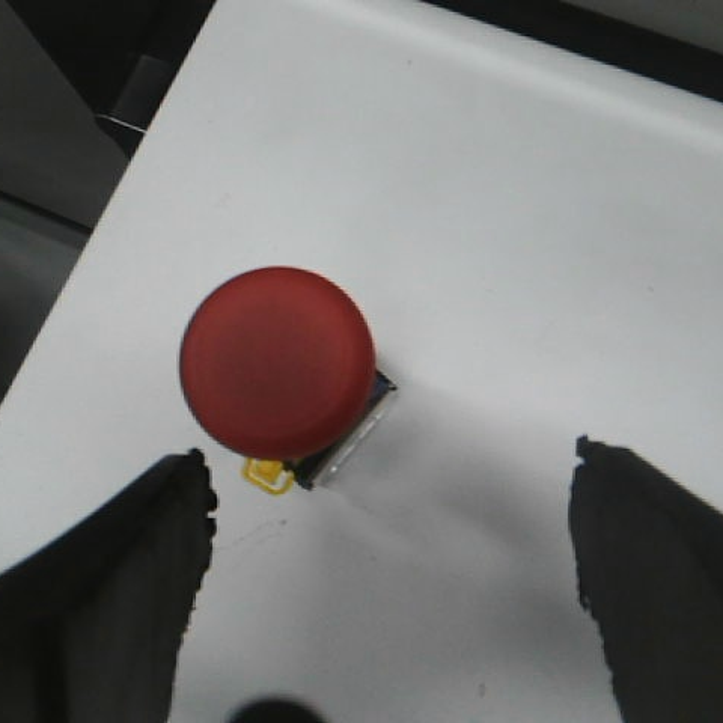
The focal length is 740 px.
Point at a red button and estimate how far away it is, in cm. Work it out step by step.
Location: (276, 363)
Edge pixels: (212, 437), (359, 309)
Apparent size = sqrt((359 - 212)^2 + (437 - 309)^2) = 195 px
Physical size: about 3.7 cm
Depth = focal length * physical size / apparent size = 740 * 3.7 / 195 = 14.0 cm
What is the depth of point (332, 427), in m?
0.140
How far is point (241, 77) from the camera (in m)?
0.243
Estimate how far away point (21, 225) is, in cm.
100.2
